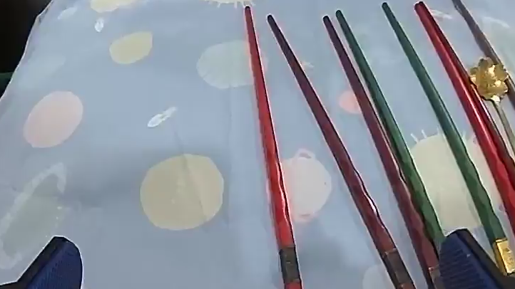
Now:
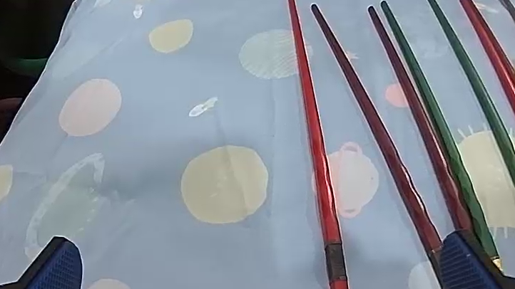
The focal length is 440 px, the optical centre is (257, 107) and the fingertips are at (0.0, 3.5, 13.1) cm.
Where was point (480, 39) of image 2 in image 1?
[434, 45]
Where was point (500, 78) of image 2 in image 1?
[453, 82]
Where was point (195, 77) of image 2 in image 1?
[154, 87]
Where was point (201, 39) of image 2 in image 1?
[160, 50]
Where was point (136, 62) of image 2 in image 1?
[98, 74]
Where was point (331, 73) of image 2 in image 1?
[285, 82]
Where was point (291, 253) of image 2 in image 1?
[248, 257]
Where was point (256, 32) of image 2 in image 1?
[214, 43]
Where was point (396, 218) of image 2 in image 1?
[349, 222]
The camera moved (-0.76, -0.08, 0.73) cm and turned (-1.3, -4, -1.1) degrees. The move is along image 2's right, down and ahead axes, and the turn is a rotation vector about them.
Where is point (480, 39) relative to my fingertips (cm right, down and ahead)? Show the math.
Same point in image 1: (434, 45)
Lens distortion: too large to triangulate
Estimated depth: about 27.5 cm
Right of the camera: about 15.5 cm
Down from the camera: about -4.7 cm
Offset = (right, down, depth) - fingertips = (15.5, -4.7, 27.5) - (0.0, 3.5, 13.1) = (15.5, -8.2, 14.4) cm
Between the fingers? no
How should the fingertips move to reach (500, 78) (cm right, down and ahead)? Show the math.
Same point in image 1: (453, 82)
Lens distortion: too large to triangulate
Estimated depth: about 25.0 cm
Right of the camera: about 15.5 cm
Down from the camera: about -1.8 cm
Offset = (right, down, depth) - fingertips = (15.5, -1.8, 25.0) - (0.0, 3.5, 13.1) = (15.5, -5.3, 11.9) cm
Between the fingers? no
